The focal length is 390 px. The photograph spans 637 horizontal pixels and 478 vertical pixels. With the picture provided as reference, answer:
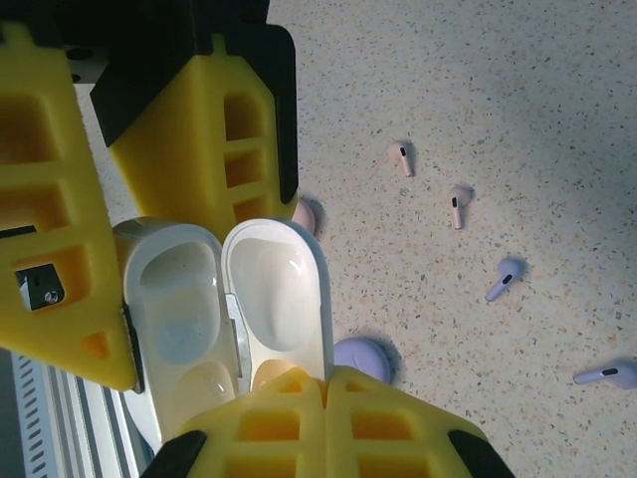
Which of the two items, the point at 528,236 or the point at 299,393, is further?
the point at 528,236

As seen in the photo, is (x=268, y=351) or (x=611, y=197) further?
(x=611, y=197)

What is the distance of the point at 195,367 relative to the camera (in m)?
0.084

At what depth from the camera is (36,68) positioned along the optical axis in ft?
0.179

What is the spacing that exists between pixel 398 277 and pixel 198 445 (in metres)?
0.255

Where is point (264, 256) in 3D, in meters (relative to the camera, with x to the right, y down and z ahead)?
(-0.011, 0.003, 0.079)

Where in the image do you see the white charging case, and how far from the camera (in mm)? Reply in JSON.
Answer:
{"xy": [171, 298], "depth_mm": 80}

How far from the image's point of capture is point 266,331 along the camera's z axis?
0.084 m

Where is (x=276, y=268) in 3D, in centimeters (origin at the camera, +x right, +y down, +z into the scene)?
(-0.9, 0.5, 7.9)

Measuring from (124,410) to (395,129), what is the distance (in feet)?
1.165

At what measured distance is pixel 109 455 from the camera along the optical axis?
348 mm

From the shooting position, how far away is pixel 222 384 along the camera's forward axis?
0.090 metres

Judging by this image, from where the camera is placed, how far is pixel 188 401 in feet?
0.276

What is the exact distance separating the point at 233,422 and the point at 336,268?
0.847 feet

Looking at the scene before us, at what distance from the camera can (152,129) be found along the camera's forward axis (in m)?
0.087

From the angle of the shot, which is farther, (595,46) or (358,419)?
(595,46)

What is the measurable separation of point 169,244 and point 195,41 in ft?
0.124

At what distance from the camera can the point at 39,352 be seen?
6.2 cm
